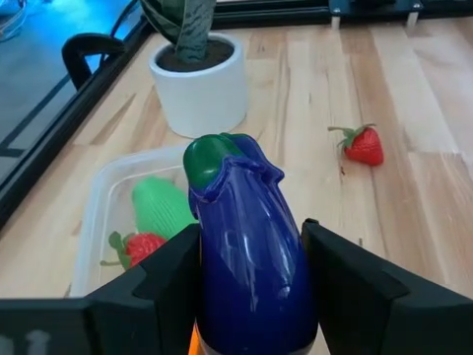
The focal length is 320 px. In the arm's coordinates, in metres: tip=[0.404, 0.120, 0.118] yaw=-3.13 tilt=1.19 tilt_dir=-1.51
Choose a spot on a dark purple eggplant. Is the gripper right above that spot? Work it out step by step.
Dark purple eggplant: pixel (245, 246)
Spot straight below the gripper: (249, 236)
Gap right in the image ≈ 0.000 m
Gap up in the image ≈ -0.020 m
Image right, in the arm's axes = (cos(yaw), sin(yaw)) = (cos(-3.13), sin(-3.13)) = (-1.000, -0.012)
Image up, in the arm's axes = (-sin(yaw), cos(yaw)) = (0.012, -1.000)
Move = gap right · image right + gap up · image up = 0.000 · (-1.000, -0.012) + (-0.020) · (0.012, -1.000) = (0.000, 0.020) m
Goal = tip + move = (0.404, 0.120) + (0.000, 0.020) = (0.404, 0.140) m
Length of the move = √(0.000² + 0.020²) = 0.02000 m
Lined up (within 0.02 m)? 0.02000 ≥ 0.02, so no
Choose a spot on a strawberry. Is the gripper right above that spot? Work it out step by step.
Strawberry: pixel (138, 246)
Spot straight below the gripper: (249, 236)
Gap right in the image ≈ -0.066 m
Gap up in the image ≈ 0.045 m, ignoring height (the point only appears below the landing spot because of the viewpoint)
Image right, in the arm's axes = (cos(yaw), sin(yaw)) = (cos(-3.13), sin(-3.13)) = (-1.000, -0.012)
Image up, in the arm's axes = (-sin(yaw), cos(yaw)) = (0.012, -1.000)
Move = gap right · image right + gap up · image up = -0.066 · (-1.000, -0.012) + 0.045 · (0.012, -1.000) = (0.067, -0.044) m
Goal = tip + move = (0.404, 0.120) + (0.067, -0.044) = (0.471, 0.076) m
Length of the move = √(0.067² + (-0.044)²) = 0.080 m
Lined up (within 0.02 m)? 0.080 ≥ 0.02, so no
